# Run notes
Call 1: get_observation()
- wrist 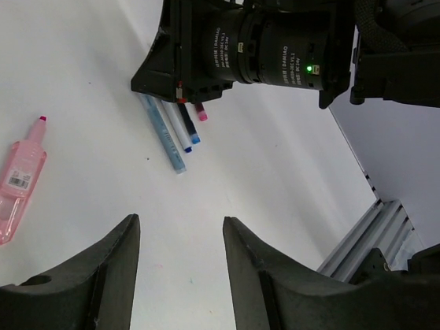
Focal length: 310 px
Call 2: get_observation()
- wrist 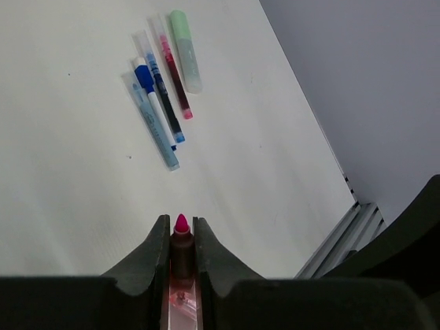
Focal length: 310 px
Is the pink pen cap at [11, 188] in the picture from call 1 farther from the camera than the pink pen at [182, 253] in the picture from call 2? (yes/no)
Yes
